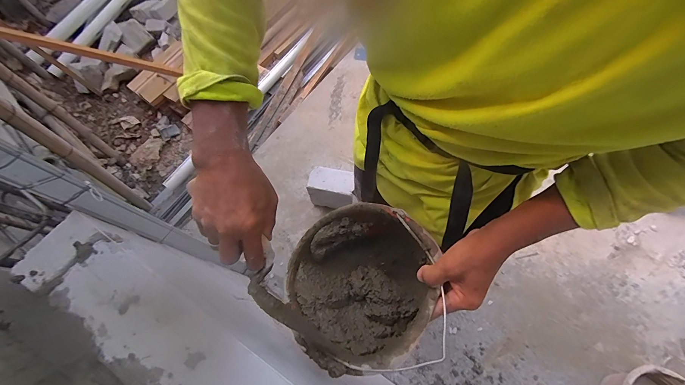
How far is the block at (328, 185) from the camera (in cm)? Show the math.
Edge pixels: (306, 187), (354, 187)
True size ≈ 19.8 cm
Apparent size = 354 − 306 = 48 px
Focal length ≈ 290 px
Distance from the camera = focal length × true size / apparent size = 290 × 19.8 / 48 = 119.6 cm
